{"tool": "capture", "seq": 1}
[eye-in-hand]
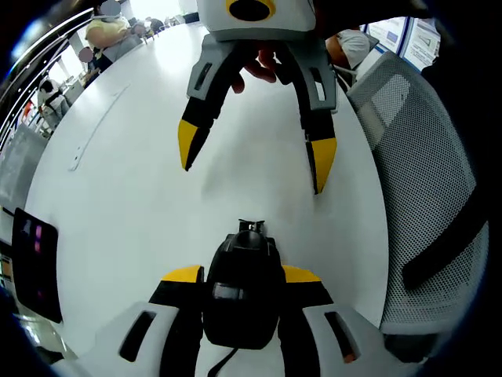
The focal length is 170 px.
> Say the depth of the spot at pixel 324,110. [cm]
10.7 cm
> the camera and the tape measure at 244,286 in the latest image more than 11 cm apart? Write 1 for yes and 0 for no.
0
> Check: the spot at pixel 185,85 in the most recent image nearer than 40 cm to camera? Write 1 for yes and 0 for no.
1
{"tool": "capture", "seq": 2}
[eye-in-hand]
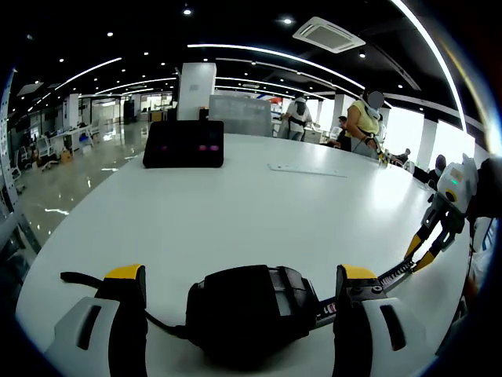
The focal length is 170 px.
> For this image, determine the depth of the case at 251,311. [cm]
6.4 cm
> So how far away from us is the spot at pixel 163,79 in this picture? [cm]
436.4 cm
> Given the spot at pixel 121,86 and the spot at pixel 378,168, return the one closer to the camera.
the spot at pixel 378,168
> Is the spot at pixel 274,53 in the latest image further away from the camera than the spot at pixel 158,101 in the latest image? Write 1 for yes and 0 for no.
0
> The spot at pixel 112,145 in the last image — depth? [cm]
332.2 cm
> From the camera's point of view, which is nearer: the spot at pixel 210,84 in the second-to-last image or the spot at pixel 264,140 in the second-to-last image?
the spot at pixel 210,84 in the second-to-last image
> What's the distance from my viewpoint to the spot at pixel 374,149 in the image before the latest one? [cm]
23.3 cm
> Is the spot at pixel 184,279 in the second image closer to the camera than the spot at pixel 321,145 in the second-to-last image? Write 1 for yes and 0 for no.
0
